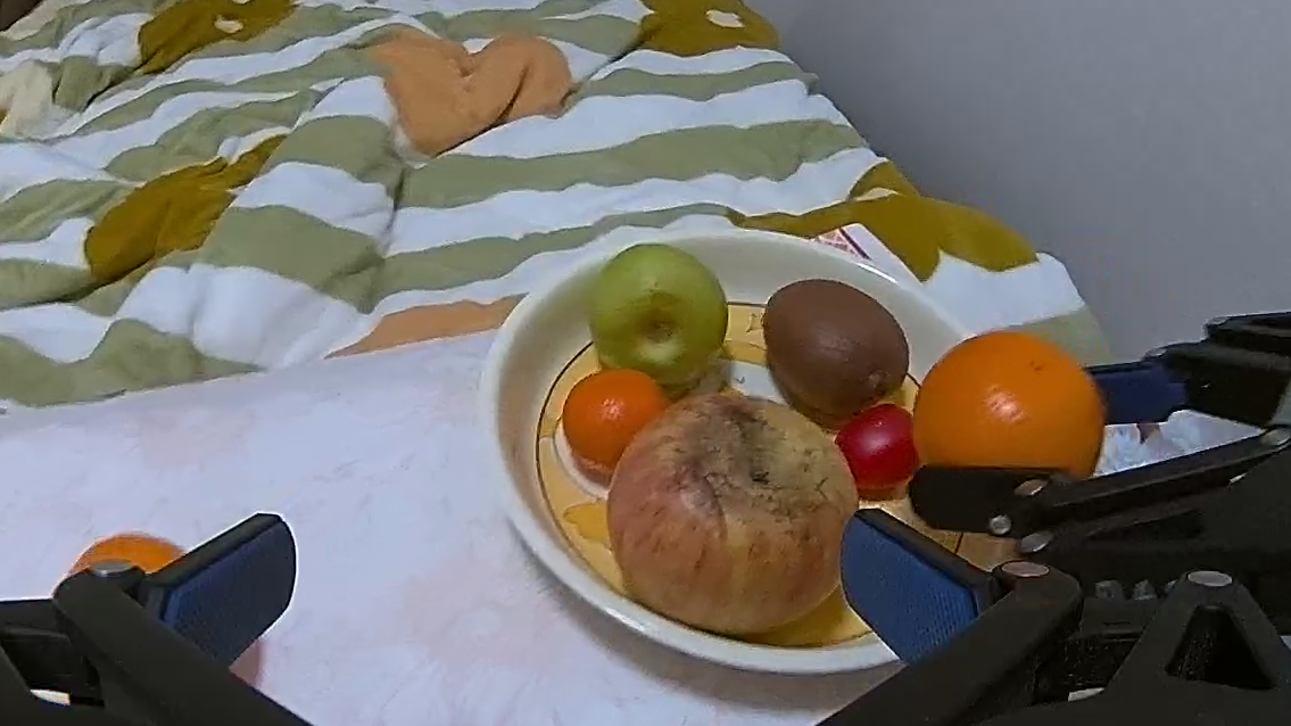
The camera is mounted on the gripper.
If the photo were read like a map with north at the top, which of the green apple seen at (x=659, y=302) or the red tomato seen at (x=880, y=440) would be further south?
the red tomato
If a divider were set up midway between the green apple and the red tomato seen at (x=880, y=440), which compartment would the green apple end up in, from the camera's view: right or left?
left
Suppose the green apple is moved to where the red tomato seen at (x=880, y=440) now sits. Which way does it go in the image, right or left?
right
